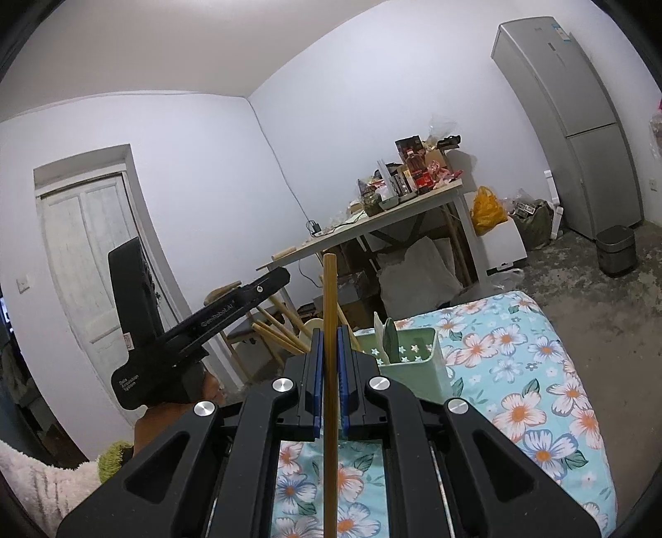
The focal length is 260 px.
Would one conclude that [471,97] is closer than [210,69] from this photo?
Yes

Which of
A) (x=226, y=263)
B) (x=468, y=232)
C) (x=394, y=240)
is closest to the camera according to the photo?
(x=468, y=232)

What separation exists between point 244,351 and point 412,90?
8.514 ft

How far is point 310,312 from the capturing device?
2077mm

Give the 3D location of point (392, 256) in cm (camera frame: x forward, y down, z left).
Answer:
(167.1, -11.3, -43.4)

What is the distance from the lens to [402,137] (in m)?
1.96

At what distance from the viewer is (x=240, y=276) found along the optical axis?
1949 mm

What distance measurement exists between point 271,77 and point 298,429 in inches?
131.05

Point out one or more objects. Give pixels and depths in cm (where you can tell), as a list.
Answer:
- floral cloth [538,373]
- basket [414,364]: 20.8 cm
- single upright chopstick [330,315]: 11.5 cm
- fluffy pale sleeve [50,484]
- pale spoon [379,331]: 23.4 cm

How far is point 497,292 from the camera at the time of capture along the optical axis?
959 millimetres

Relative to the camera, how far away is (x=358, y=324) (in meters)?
1.52

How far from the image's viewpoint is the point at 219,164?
2.03 metres

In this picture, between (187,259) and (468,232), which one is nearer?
(468,232)

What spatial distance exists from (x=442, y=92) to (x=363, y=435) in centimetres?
244.0

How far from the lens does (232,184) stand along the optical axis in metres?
2.11

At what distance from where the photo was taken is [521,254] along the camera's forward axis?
4.503 ft

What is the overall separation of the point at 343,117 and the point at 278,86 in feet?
3.21

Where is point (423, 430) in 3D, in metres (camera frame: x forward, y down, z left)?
(0.055, 0.041, -0.025)
